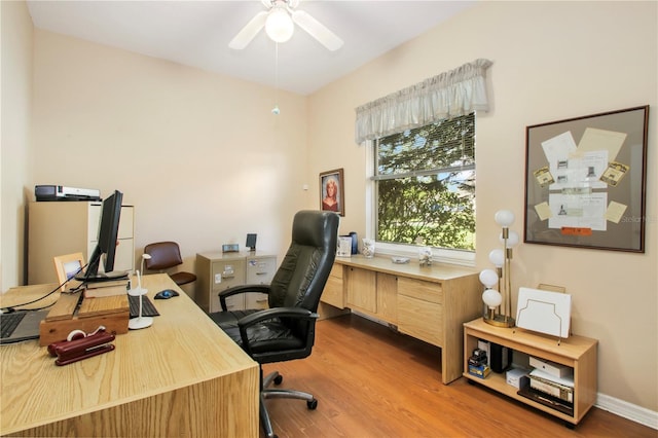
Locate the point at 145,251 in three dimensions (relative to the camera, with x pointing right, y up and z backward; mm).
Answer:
(-1927, -340, -3359)

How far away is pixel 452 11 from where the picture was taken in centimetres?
272

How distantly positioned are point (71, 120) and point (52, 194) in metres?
0.94

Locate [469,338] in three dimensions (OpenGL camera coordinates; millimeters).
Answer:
(1021, -871, -2326)

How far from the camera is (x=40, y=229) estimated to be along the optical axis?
2514mm

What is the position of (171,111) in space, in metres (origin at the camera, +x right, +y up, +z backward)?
(-1.78, 1.21, -3.61)

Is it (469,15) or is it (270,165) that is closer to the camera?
(469,15)

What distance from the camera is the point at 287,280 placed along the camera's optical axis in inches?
83.1

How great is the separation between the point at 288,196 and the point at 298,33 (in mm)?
2076

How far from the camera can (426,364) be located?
2.62 m

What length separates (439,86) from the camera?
2855 millimetres

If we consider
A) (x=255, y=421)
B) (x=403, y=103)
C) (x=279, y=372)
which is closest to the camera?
(x=255, y=421)

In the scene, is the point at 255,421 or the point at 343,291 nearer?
the point at 255,421

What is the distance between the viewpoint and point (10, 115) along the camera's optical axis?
208 cm

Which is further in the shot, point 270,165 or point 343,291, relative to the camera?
point 270,165

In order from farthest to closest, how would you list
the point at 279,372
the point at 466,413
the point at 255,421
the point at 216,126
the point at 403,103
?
the point at 216,126 → the point at 403,103 → the point at 279,372 → the point at 466,413 → the point at 255,421

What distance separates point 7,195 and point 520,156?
3518 mm

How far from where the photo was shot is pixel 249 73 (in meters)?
3.93

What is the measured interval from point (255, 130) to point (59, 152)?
6.73 ft

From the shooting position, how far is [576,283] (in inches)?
83.1

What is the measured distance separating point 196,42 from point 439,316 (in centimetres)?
338

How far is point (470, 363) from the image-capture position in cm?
229

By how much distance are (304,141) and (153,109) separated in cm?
194
